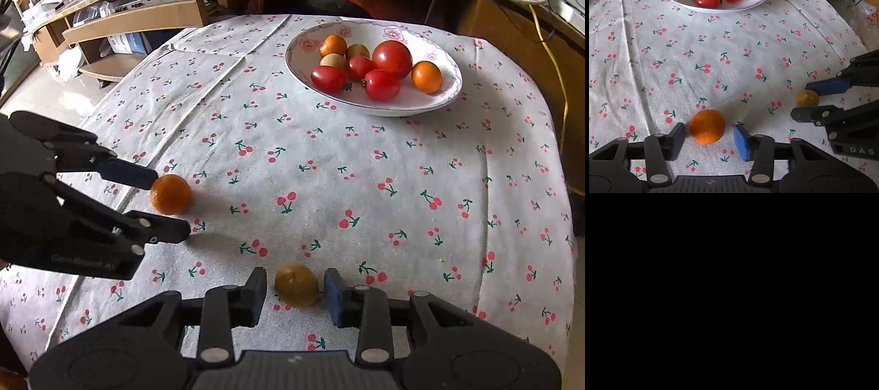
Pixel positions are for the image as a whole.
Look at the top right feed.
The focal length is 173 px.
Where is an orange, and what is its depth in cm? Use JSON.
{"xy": [707, 126], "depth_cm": 13.8}
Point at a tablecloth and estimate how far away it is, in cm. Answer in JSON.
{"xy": [665, 61], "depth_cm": 20.1}
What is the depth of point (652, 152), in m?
0.080
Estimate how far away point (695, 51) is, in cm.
21.0
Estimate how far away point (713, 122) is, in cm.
14.0
